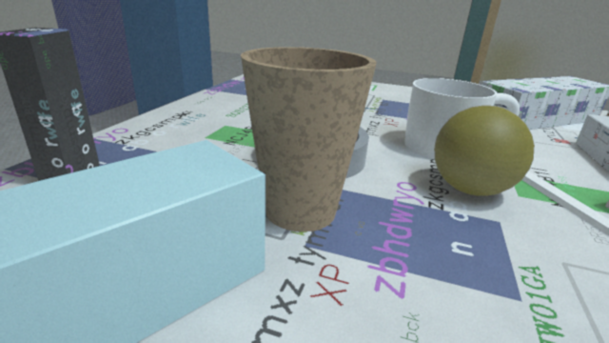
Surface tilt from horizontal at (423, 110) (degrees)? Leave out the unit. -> 89
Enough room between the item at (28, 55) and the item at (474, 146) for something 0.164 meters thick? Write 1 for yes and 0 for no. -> 1
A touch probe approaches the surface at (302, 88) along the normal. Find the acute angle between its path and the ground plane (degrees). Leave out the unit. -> 7
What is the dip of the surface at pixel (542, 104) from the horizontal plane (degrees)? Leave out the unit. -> 90
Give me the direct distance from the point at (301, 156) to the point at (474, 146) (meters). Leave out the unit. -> 0.125
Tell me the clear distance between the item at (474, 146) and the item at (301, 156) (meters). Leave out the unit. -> 0.076
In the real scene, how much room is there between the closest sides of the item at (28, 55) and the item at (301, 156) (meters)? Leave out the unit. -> 0.126
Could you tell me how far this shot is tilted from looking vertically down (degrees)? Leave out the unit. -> 63
